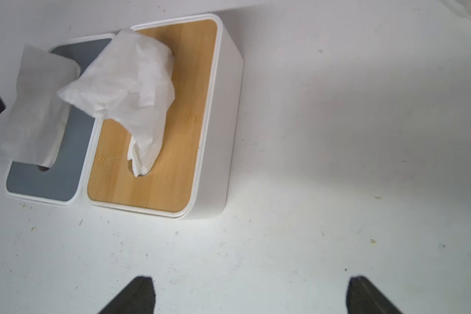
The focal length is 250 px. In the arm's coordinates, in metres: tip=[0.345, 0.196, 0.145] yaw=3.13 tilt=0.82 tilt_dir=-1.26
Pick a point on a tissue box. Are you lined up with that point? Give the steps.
Tissue box: at (182, 188)
Spot straight below the gripper: (297, 257)
Offset right in the picture ≈ -0.081 m
Offset up in the picture ≈ 0.049 m
Picture right, in the arm's axes = (cos(yaw), sin(yaw)) = (cos(3.13), sin(3.13)) = (-1.000, 0.012)
Picture up, in the arm's axes = (-sin(yaw), cos(yaw)) = (-0.012, -1.000)
Move = offset right × picture right + offset up × picture up = -0.081 × (-1.000, 0.012) + 0.049 × (-0.012, -1.000) = (0.080, -0.050) m
New position = tip + move = (0.345, 0.196) + (0.080, -0.050) = (0.425, 0.146) m
Length of the move = √(0.080² + (-0.050)²) = 0.094 m
Lined up (within 0.02 m)? 0.094 ≥ 0.02, so no
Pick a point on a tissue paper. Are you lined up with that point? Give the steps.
Tissue paper: at (38, 112)
Spot straight below the gripper: (297, 257)
Offset right in the picture ≈ -0.244 m
Offset up in the picture ≈ 0.124 m
Picture right, in the arm's axes = (cos(yaw), sin(yaw)) = (cos(3.13), sin(3.13)) = (-1.000, 0.012)
Picture up, in the arm's axes = (-sin(yaw), cos(yaw)) = (-0.012, -1.000)
Move = offset right × picture right + offset up × picture up = -0.244 × (-1.000, 0.012) + 0.124 × (-0.012, -1.000) = (0.243, -0.127) m
New position = tip + move = (0.345, 0.196) + (0.243, -0.127) = (0.588, 0.069) m
Length of the move = √(0.243² + (-0.127)²) = 0.274 m
Lined up (within 0.02 m)? 0.274 ≥ 0.02, so no
